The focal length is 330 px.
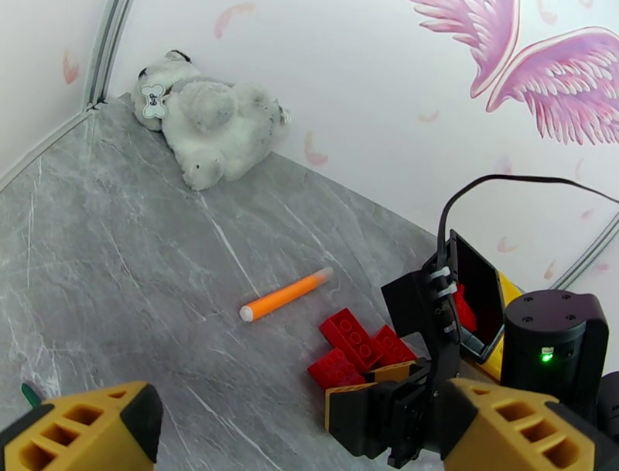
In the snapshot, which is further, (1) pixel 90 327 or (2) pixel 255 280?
(2) pixel 255 280

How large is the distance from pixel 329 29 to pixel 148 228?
1.214 ft

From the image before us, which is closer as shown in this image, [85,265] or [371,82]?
[85,265]

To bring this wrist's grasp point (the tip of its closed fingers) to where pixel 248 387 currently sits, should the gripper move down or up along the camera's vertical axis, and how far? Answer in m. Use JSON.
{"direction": "down", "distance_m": 0.071}

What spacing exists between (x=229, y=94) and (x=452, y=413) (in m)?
0.340

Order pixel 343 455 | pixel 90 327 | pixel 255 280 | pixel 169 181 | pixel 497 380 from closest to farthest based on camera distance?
pixel 90 327
pixel 343 455
pixel 255 280
pixel 169 181
pixel 497 380

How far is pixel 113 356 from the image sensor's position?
20.7cm

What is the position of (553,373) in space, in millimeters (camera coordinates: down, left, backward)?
(69, -136, -119)

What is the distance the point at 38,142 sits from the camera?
1.152 ft

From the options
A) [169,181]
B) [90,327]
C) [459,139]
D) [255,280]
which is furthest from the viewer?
[459,139]

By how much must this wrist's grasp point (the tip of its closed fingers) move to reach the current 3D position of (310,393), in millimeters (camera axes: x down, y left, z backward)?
(86, -7, -180)

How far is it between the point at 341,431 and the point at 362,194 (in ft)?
1.428

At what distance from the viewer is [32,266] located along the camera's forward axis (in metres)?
0.209

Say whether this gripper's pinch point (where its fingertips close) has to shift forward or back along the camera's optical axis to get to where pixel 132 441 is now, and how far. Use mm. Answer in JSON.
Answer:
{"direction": "back", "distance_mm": 21}

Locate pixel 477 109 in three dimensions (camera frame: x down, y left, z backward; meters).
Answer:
(-0.226, -0.303, -0.456)

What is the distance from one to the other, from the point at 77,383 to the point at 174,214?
0.693 feet

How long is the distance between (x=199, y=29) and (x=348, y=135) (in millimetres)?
302

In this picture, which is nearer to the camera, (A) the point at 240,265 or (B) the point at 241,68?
(A) the point at 240,265

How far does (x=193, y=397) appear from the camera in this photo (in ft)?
0.718

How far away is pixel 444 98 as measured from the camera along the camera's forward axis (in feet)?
1.487

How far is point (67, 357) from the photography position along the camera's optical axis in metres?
0.184

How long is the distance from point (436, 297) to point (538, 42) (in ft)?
1.711

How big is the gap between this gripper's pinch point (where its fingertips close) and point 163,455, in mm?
165

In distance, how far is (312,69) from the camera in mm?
443

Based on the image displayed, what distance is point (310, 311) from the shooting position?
33.9 cm

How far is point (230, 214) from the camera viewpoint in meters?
0.381

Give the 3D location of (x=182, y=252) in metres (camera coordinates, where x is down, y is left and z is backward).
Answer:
(0.009, 0.117, -0.310)
